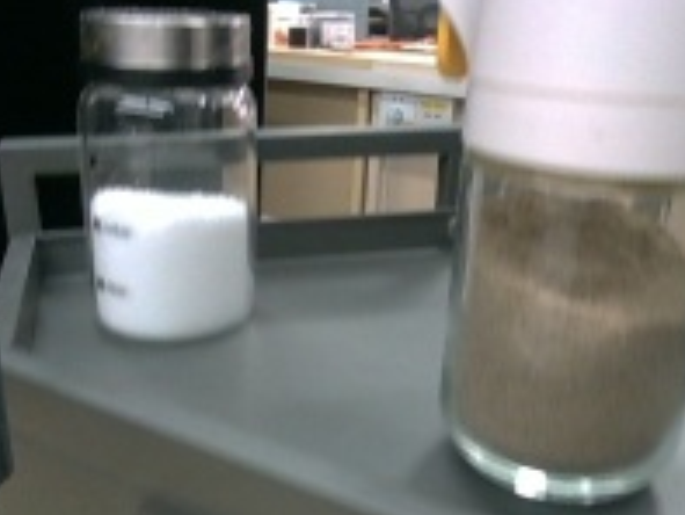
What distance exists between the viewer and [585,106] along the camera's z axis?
0.455ft

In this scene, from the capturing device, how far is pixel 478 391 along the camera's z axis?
0.169m

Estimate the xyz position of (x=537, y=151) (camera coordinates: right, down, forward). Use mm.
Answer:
(36, -20, 145)

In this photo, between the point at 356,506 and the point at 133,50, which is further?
the point at 133,50

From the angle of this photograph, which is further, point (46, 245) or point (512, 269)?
point (46, 245)

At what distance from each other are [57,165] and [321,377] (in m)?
0.128

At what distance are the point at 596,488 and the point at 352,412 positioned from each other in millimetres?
63

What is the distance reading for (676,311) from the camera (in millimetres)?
154

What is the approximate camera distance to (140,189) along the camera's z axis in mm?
216

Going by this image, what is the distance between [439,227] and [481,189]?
0.538 ft

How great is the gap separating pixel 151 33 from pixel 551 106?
0.393 feet

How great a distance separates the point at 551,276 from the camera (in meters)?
0.152

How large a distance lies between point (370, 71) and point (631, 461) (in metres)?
1.590

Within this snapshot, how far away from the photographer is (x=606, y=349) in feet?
0.507

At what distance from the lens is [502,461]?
0.549 ft

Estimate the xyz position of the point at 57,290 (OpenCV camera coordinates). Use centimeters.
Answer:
(-10.3, 1.2, 26.7)

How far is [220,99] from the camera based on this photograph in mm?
222

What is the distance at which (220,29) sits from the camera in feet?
0.716

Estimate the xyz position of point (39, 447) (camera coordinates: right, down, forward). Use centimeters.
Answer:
(-7.3, 4.6, 17.7)

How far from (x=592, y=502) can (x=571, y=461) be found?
1.3 cm

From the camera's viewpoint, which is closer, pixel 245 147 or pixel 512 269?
pixel 512 269
